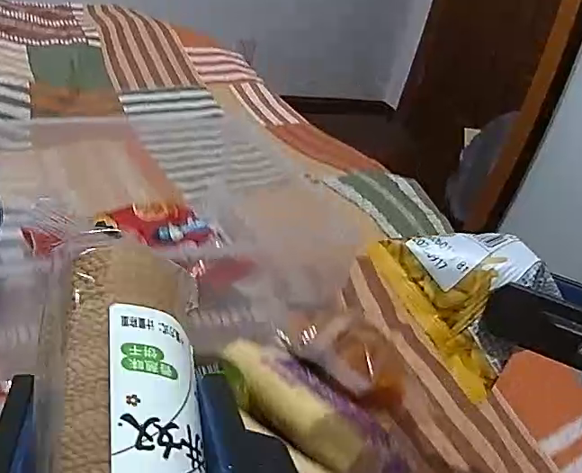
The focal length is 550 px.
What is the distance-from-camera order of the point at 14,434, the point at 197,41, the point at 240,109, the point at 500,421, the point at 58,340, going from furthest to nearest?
1. the point at 197,41
2. the point at 240,109
3. the point at 500,421
4. the point at 58,340
5. the point at 14,434

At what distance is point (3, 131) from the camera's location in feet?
1.032

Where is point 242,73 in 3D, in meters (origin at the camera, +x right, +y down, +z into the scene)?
(-0.062, -0.235, 0.776)

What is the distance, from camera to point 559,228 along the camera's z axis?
1273 millimetres

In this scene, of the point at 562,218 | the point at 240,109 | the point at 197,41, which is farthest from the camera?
the point at 562,218

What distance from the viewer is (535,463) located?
0.957ft

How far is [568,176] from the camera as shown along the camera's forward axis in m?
1.254

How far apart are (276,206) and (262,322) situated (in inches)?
3.74

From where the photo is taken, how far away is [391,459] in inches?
9.24

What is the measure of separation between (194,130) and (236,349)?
7.52 inches

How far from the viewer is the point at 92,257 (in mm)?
122

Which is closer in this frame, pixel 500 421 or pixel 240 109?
pixel 500 421

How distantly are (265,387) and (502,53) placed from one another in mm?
2098

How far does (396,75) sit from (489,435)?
236.8cm

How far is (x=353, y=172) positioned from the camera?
53.7 centimetres

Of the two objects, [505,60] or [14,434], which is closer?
[14,434]

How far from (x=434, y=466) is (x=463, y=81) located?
7.070 feet

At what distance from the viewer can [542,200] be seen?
1340 millimetres

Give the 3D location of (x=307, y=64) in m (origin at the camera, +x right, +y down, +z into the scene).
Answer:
(0.090, -0.690, 2.180)

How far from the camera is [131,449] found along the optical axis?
3.30 inches

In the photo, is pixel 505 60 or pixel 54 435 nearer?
pixel 54 435

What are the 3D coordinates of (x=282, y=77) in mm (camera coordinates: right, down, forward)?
(-12, -625, 2147)

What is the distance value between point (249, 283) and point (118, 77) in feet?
1.675
